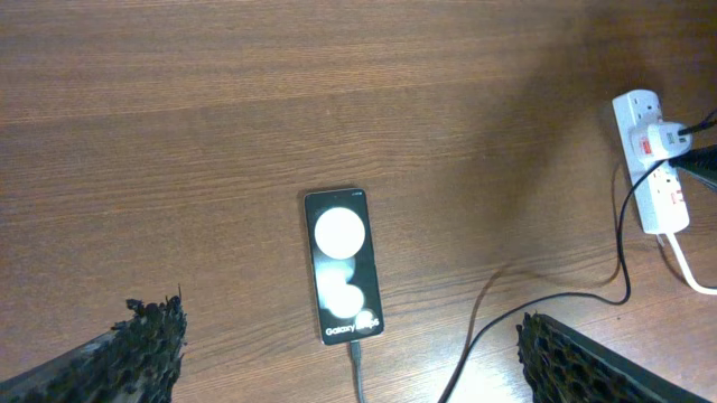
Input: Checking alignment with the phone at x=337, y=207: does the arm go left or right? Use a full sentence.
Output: Horizontally, the phone at x=337, y=207 is offset from the gripper to the left.
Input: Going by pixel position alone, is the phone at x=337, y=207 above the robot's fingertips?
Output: Yes.
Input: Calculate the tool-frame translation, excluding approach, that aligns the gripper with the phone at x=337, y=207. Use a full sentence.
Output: In the gripper's frame, pointing the fingers straight at the phone at x=337, y=207 calls for a shift of 1.0 in to the left and 4.4 in down.
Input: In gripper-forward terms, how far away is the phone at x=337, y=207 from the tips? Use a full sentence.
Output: To be level with the phone at x=337, y=207, the gripper must still advance 11.5 in.
